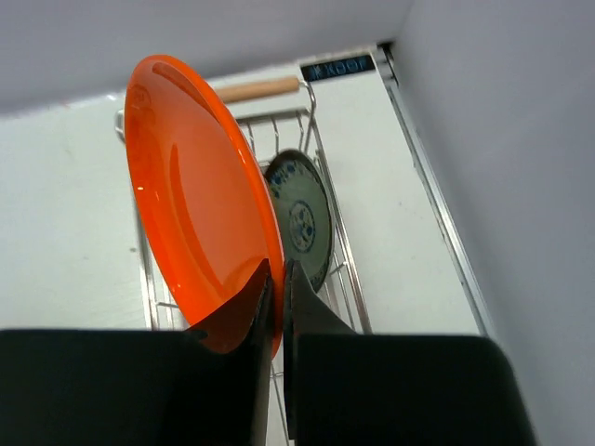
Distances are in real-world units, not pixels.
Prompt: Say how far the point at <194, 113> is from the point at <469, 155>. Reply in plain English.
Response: The 3D distance between the point at <194, 113> and the point at <469, 155> comes to 0.396m.

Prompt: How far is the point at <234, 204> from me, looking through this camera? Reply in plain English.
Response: Measured from the camera, the point at <234, 204> is 0.173m away.

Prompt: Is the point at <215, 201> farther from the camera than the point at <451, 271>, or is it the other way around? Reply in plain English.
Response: Of the point at <215, 201> and the point at <451, 271>, the one with the larger depth is the point at <451, 271>.

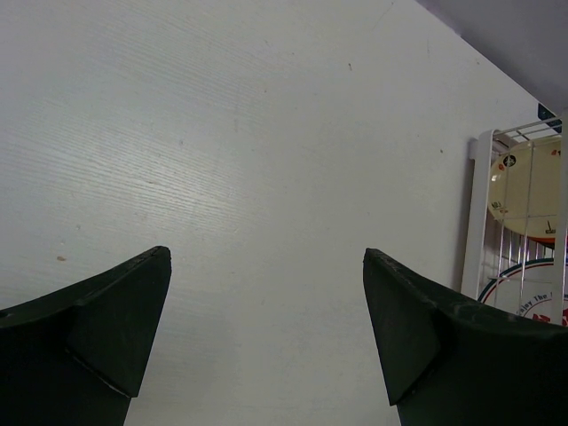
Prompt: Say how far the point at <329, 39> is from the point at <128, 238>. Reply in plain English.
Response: The 3D distance between the point at <329, 39> and the point at <128, 238> comes to 0.350m.

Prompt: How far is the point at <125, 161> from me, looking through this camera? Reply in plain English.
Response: Measured from the camera, the point at <125, 161> is 0.325m away.

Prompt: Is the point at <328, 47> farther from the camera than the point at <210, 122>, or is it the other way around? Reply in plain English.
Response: Of the point at <328, 47> and the point at <210, 122>, the one with the larger depth is the point at <328, 47>.

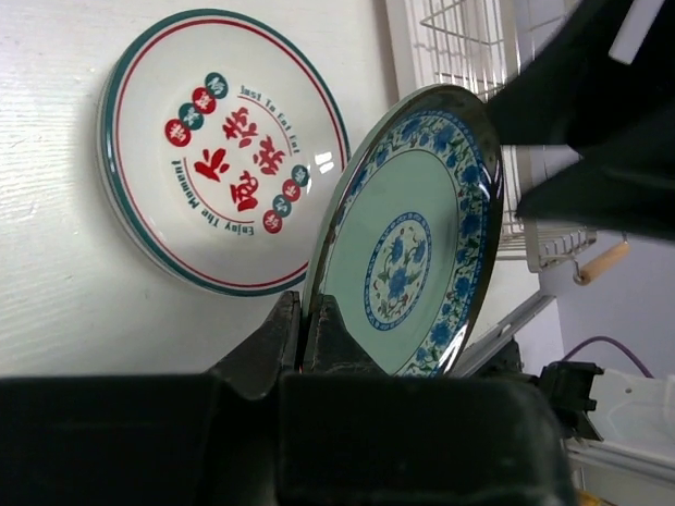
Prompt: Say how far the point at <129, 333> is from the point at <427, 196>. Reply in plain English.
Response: The 3D distance between the point at <129, 333> and the point at <427, 196> comes to 0.213m.

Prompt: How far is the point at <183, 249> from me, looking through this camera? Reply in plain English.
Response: Measured from the camera, the point at <183, 249> is 0.272m away.

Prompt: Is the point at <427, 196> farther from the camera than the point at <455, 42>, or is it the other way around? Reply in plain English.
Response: Of the point at <427, 196> and the point at <455, 42>, the one with the larger depth is the point at <455, 42>.

